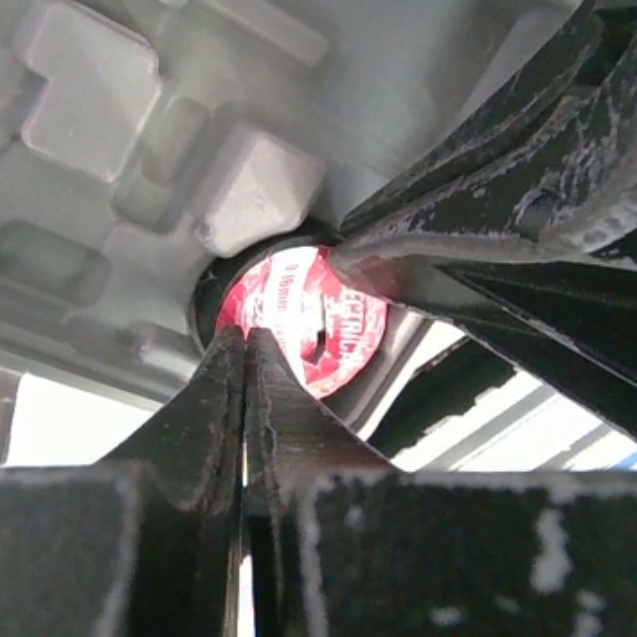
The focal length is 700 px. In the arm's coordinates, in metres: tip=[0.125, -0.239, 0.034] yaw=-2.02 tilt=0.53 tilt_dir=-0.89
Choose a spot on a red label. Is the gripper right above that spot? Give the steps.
Red label: pixel (328, 326)
Spot straight below the gripper: (227, 307)
Offset right in the picture ≈ 0.021 m
Offset up in the picture ≈ -0.002 m
Picture right, in the arm's axes = (cos(yaw), sin(yaw)) = (cos(-2.02), sin(-2.02)) = (-0.434, -0.901)
Picture up, in the arm's axes = (-sin(yaw), cos(yaw)) = (0.901, -0.434)
Move = offset right · picture right + offset up · picture up = 0.021 · (-0.434, -0.901) + (-0.002) · (0.901, -0.434) = (-0.011, -0.018) m
Goal = tip + move = (0.125, -0.239) + (-0.011, -0.018) = (0.114, -0.257) m
Length of the move = √((-0.011)² + (-0.018)²) = 0.021 m
Lined up (within 0.02 m)? 0.021 ≥ 0.02, so no
